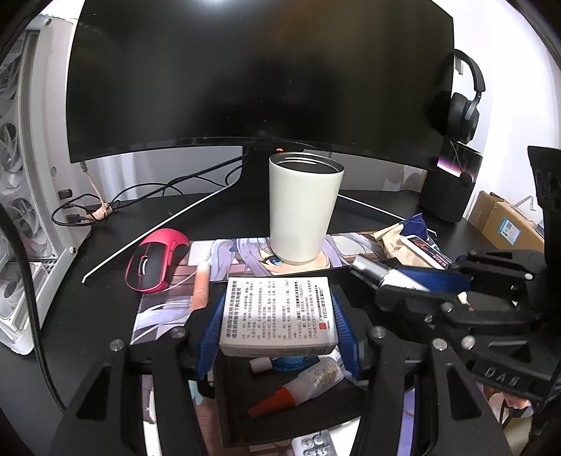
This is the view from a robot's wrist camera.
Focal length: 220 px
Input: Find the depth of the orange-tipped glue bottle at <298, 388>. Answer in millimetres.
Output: 133mm.
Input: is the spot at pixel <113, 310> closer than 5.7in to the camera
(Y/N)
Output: N.
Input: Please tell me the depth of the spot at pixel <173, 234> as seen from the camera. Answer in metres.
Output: 0.266m.
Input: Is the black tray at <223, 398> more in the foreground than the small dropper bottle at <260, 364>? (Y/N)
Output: Y.
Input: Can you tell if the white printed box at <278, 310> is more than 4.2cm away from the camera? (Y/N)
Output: Y.
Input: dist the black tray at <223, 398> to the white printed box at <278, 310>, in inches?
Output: 2.4in.
